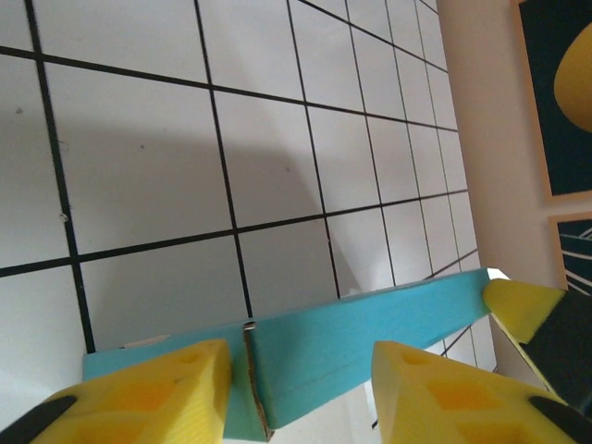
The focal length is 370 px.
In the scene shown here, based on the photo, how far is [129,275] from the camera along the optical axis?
0.642 ft

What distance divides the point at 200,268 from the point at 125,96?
10.9 cm

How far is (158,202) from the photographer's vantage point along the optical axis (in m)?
0.213

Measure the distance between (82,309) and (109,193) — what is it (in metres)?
0.060

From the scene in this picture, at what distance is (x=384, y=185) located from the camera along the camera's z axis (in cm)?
40.6

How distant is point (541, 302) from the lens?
18.3cm

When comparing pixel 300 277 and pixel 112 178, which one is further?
pixel 300 277

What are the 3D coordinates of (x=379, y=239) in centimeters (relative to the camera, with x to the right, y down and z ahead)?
(9.0, 1.6, 38.6)

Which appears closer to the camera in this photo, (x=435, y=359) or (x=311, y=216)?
(x=435, y=359)

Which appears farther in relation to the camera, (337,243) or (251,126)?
(337,243)

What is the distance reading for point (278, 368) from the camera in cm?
9.6

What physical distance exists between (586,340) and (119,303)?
0.754ft

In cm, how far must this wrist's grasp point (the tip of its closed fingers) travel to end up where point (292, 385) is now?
1.0

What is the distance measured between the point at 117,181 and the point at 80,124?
0.034 metres

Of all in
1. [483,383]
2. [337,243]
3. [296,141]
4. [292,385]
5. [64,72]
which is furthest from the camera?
[337,243]

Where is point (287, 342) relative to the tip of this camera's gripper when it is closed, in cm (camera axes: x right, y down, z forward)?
(-0.3, -0.2, 0.7)

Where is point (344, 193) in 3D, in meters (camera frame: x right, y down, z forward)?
(0.048, -0.029, 0.349)

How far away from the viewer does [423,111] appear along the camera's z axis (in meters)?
0.512

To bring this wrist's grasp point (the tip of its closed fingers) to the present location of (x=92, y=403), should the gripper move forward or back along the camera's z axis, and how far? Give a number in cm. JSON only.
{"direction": "back", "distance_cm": 3.2}

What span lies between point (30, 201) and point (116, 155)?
0.048 m

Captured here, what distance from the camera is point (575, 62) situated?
1.759 feet

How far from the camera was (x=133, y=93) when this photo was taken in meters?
0.209

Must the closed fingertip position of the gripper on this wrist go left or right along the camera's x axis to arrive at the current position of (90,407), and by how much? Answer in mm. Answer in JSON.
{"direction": "left", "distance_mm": 35}

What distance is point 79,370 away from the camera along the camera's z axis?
0.568ft

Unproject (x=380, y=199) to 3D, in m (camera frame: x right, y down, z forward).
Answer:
(0.094, -0.027, 0.398)

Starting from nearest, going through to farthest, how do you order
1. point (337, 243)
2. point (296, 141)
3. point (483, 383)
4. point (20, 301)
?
point (483, 383), point (20, 301), point (296, 141), point (337, 243)

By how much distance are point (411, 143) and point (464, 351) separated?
0.306 metres
